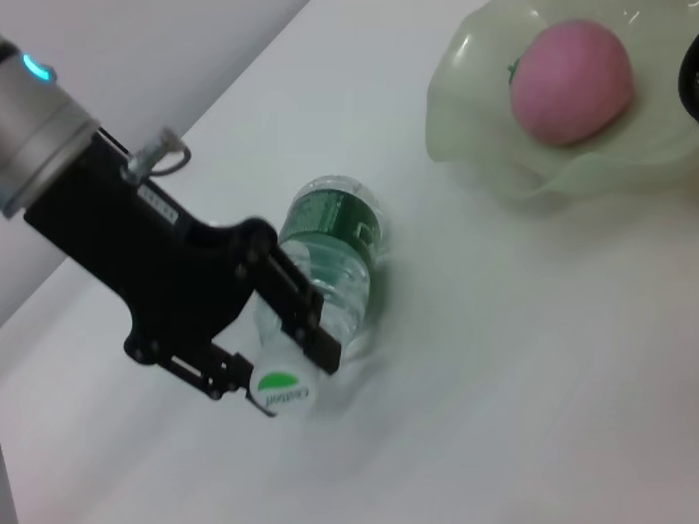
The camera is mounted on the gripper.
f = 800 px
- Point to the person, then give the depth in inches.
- I don't see a person.
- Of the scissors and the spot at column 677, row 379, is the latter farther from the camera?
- I'd need a view that shows the scissors, and this one doesn't.
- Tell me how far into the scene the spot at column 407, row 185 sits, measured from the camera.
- around 21.1 in
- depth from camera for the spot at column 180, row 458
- around 19.7 in
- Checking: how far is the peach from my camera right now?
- around 16.4 in
